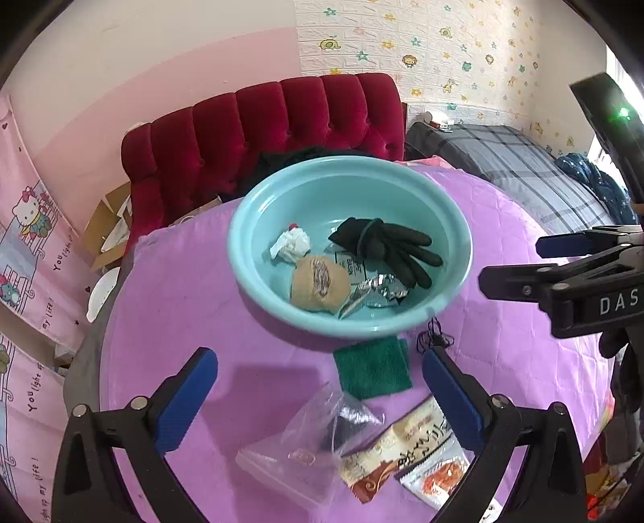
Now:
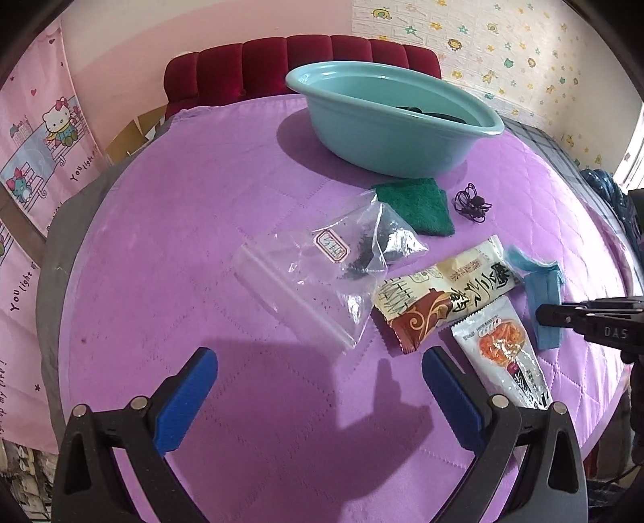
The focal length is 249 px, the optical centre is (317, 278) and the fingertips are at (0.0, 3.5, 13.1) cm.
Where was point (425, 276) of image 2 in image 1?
[378, 450]
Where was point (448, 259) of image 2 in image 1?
[402, 420]
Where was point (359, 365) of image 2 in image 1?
[331, 510]
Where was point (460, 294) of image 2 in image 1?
[407, 456]
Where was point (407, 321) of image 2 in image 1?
[364, 484]
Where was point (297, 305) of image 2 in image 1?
[283, 486]
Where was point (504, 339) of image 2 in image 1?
[440, 481]
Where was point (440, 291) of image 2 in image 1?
[389, 460]
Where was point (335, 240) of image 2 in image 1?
[304, 452]
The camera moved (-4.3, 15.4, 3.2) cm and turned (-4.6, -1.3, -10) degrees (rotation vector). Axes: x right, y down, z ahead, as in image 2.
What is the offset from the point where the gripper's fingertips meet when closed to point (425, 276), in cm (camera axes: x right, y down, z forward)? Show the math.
Match in image 1: (378, 450)
Lens distortion: too large to triangulate
Depth by eye ≈ 16.5 cm
Right of the camera ≈ 7.7 cm
Down from the camera ≈ -0.1 cm
From the fingertips = (right, down, depth) - fingertips = (7.7, -0.1, 16.5) - (0.0, 3.5, 13.1) = (7.7, -3.6, 3.4) cm
Is that point where the fingertips would close? no
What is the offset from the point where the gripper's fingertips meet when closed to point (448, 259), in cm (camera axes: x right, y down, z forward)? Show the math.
Match in image 1: (402, 420)
Lens distortion: too large to triangulate
Depth by eye ≈ 18.7 cm
Right of the camera ≈ 11.0 cm
Down from the camera ≈ -1.6 cm
From the fingertips = (right, down, depth) - fingertips = (11.0, -1.6, 18.7) - (0.0, 3.5, 13.1) = (11.0, -5.1, 5.6) cm
Is that point where the fingertips would close? no
